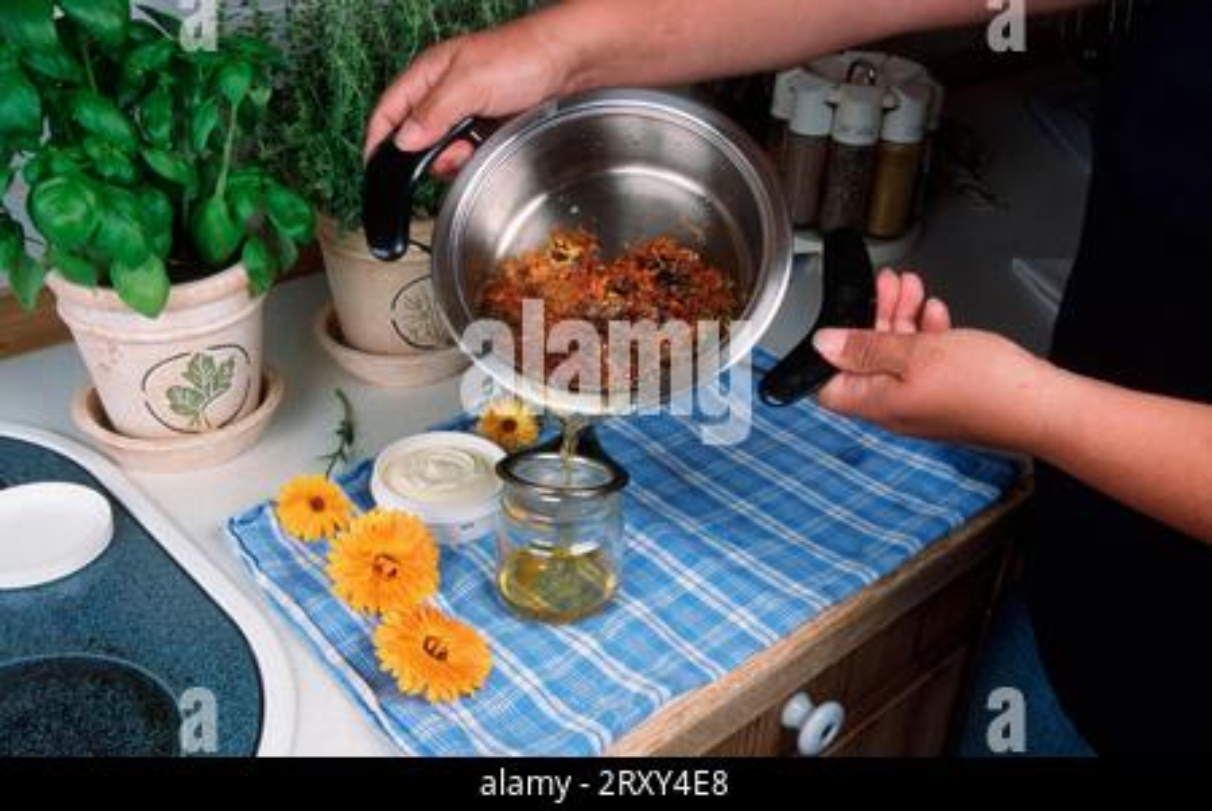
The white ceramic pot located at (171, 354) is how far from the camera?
Around 4.0 ft.
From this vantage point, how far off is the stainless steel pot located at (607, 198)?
Around 4.2 ft.
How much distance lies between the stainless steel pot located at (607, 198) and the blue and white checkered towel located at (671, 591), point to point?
Around 0.9 ft.
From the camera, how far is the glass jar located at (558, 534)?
Around 3.9 ft.
